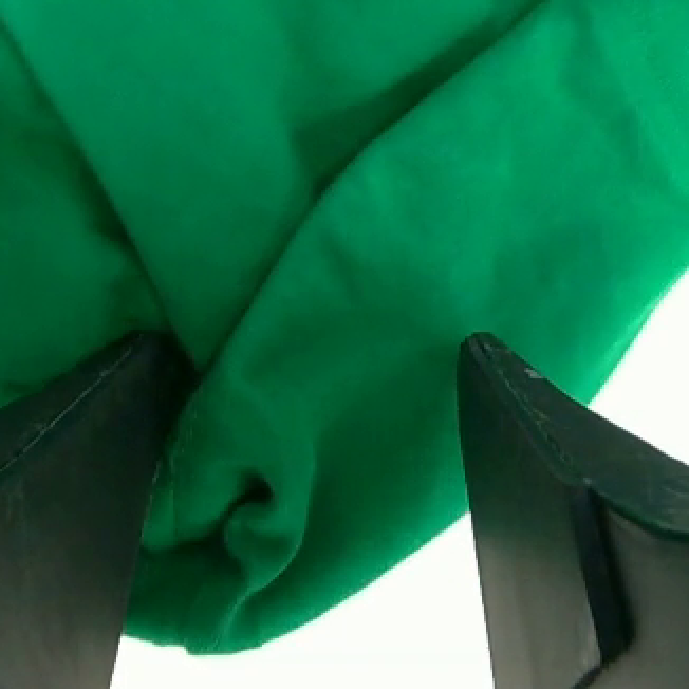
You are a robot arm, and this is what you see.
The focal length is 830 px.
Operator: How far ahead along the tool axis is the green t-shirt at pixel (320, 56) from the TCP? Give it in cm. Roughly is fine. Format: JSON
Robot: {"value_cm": 3}
